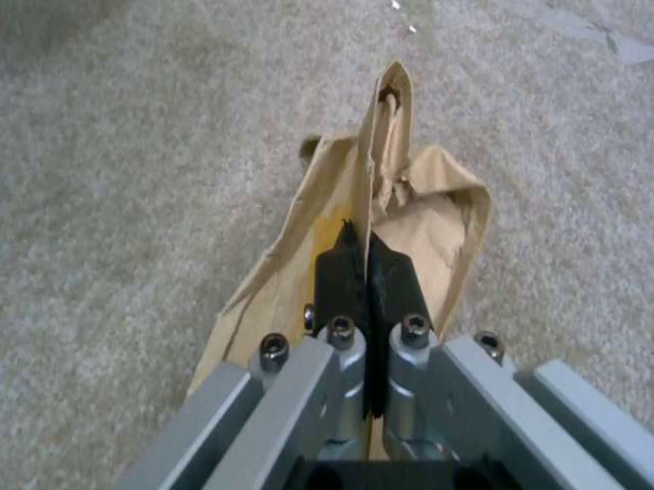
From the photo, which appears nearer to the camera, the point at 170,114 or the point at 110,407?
the point at 110,407

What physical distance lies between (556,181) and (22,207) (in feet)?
1.04

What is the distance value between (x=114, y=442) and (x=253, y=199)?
105 millimetres

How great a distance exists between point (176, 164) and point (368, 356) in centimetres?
15.0

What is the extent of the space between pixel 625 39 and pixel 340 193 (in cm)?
36.4

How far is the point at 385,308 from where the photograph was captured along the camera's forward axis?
0.10 meters

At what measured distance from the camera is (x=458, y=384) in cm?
7.4

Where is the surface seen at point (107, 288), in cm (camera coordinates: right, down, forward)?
(-10.2, 1.4, 15.2)

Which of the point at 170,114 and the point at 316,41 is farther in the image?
the point at 316,41

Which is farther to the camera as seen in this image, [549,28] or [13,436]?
[549,28]

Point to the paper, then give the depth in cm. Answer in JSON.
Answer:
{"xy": [381, 176], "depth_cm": 15.9}

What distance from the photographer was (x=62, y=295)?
148 mm

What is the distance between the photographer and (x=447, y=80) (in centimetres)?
26.4

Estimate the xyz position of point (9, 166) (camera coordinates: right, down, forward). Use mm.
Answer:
(-170, -32, 175)

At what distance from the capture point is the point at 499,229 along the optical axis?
200mm

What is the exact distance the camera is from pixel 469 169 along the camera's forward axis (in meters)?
0.22

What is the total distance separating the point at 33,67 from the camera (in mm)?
211

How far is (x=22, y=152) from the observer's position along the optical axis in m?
0.18
